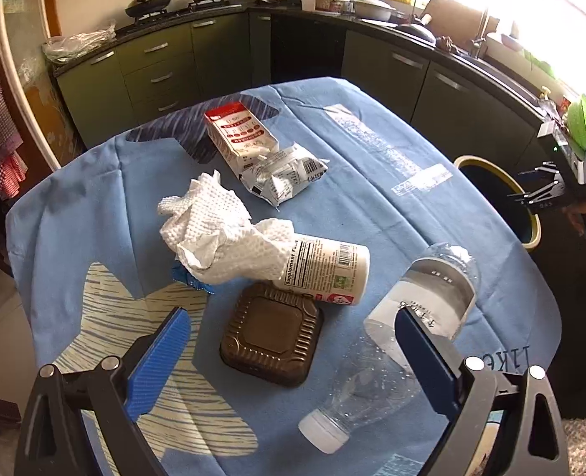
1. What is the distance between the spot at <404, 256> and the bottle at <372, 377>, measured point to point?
13.2 centimetres
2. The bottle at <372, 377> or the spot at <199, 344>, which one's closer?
the bottle at <372, 377>
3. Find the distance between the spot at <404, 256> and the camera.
23.3 centimetres
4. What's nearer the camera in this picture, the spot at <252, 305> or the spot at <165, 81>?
the spot at <252, 305>
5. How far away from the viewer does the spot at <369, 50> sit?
77.2 centimetres
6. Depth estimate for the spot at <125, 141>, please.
29.2 centimetres
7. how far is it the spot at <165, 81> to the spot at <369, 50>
124.8 centimetres
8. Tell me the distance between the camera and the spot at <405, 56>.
66.6 centimetres
